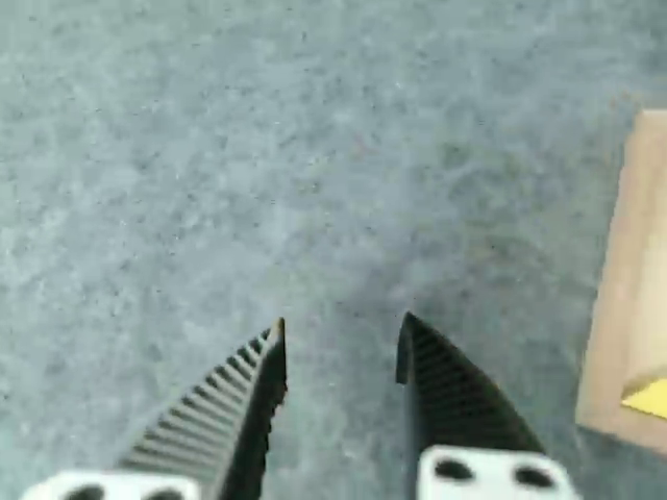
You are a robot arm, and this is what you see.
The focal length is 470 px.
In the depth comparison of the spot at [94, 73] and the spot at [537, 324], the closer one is the spot at [537, 324].
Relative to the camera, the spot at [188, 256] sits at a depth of 15.6 centimetres.
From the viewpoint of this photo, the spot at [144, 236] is 16.0 centimetres away.
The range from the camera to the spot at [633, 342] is 13.4 centimetres.
